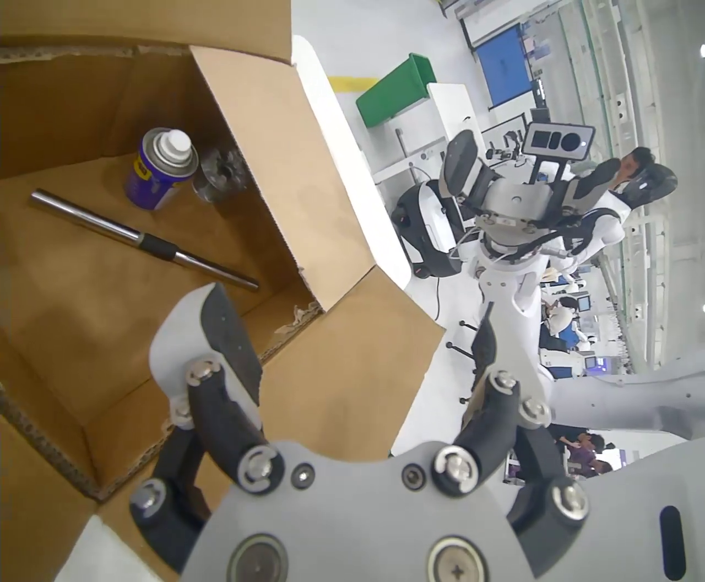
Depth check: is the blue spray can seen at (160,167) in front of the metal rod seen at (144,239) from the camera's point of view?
yes

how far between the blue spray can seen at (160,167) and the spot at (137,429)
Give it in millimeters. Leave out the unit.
205

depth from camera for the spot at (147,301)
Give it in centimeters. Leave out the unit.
26.8

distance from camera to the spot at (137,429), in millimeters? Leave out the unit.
178

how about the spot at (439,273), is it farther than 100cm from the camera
yes

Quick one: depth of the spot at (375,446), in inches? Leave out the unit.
8.0

